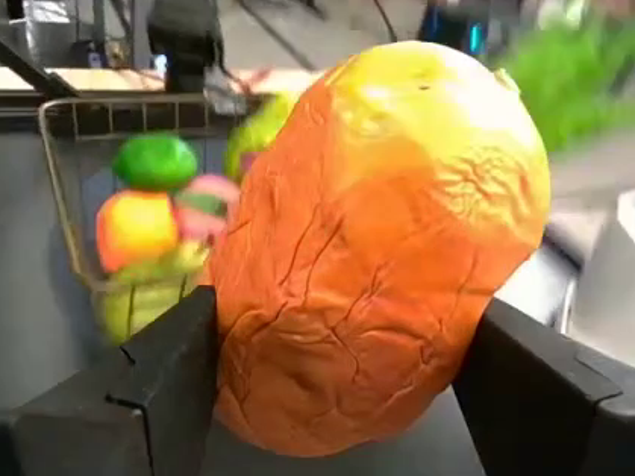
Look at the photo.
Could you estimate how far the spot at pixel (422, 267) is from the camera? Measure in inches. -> 3.1 in
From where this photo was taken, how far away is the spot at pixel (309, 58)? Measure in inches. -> 129.5 in
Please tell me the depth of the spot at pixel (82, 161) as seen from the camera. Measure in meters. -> 0.529 m
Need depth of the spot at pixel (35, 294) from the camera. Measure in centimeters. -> 38.2 cm
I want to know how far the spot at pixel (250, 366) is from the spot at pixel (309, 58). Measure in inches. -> 135.0 in
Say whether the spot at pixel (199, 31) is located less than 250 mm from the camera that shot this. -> no
